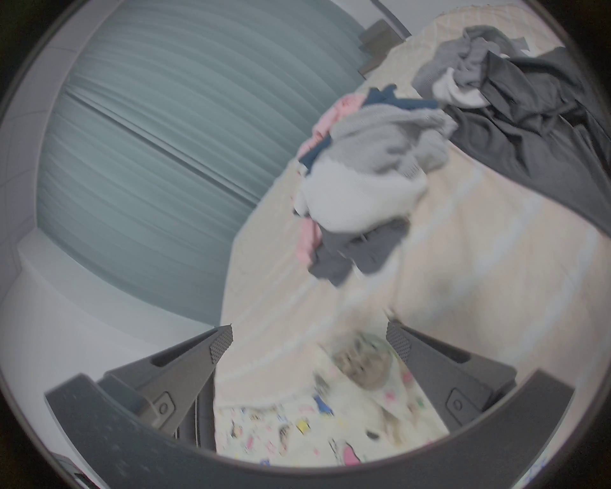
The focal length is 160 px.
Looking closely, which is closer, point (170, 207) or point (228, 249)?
point (170, 207)

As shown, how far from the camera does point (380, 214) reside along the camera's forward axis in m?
0.17

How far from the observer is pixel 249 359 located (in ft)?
1.01

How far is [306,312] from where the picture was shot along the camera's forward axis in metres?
0.25

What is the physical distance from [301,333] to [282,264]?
0.594 ft

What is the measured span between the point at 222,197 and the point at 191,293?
1.09 meters

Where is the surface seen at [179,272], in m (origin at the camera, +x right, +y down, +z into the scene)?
(-1.213, 0.268, 1.336)

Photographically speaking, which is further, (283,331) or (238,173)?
(238,173)

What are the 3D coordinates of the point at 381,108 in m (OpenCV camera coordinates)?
(0.109, -0.194, 0.180)

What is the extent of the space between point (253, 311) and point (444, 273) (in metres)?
0.41

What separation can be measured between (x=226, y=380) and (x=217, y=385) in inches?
3.75

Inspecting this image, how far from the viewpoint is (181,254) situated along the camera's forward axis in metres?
1.26

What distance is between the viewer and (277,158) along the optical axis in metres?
1.10

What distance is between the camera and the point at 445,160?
0.16 m

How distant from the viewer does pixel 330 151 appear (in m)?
0.21

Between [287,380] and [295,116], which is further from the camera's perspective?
[295,116]

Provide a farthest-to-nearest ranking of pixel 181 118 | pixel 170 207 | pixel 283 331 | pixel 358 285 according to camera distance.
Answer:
pixel 170 207
pixel 181 118
pixel 283 331
pixel 358 285

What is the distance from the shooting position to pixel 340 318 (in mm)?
199

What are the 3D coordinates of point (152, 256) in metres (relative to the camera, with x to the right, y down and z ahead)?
(-1.390, 0.103, 1.167)

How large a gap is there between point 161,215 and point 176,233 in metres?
0.19

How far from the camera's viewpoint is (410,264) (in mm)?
161

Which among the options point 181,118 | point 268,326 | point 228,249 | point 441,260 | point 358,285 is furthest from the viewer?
point 228,249

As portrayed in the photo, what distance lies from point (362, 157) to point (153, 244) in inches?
66.64
